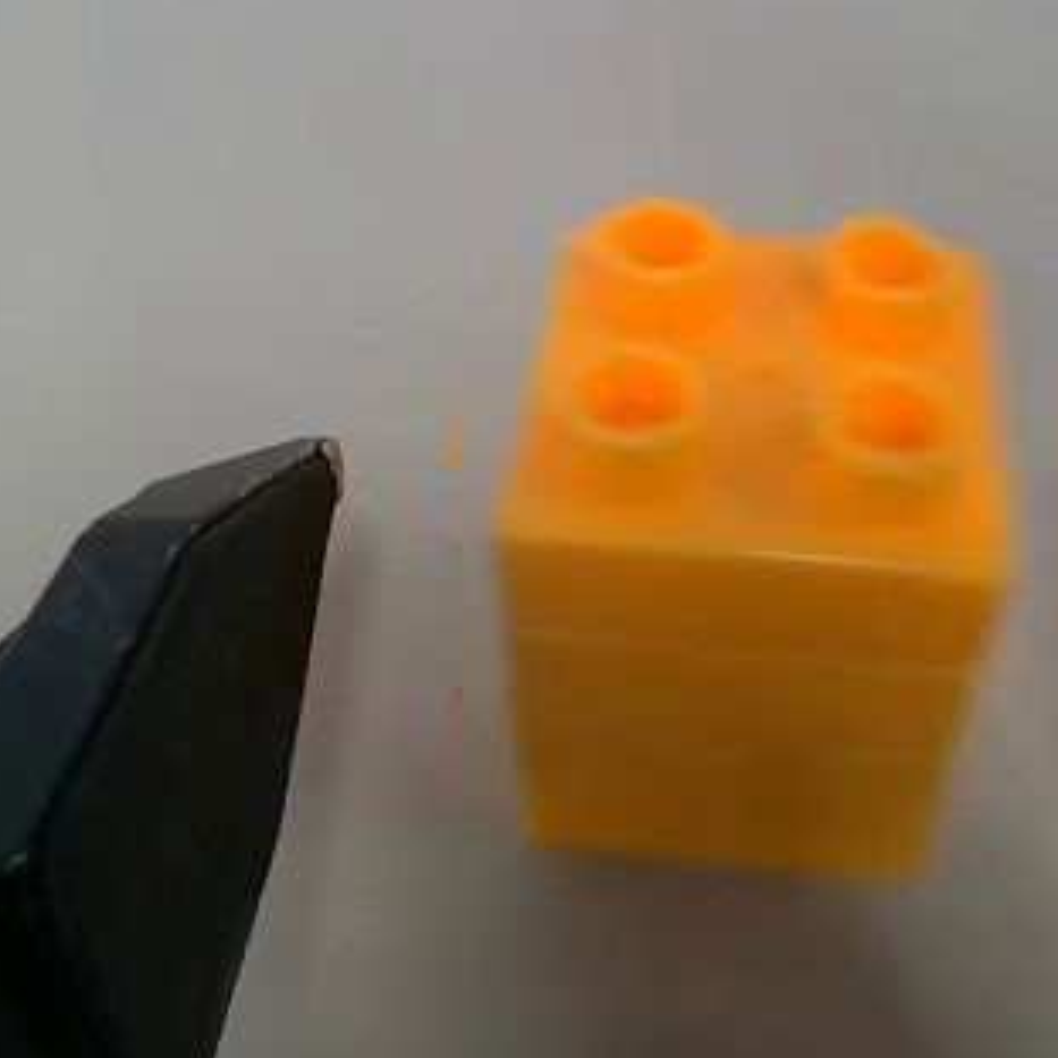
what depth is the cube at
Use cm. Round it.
8 cm
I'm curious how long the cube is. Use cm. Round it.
5 cm
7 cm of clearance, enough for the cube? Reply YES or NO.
YES
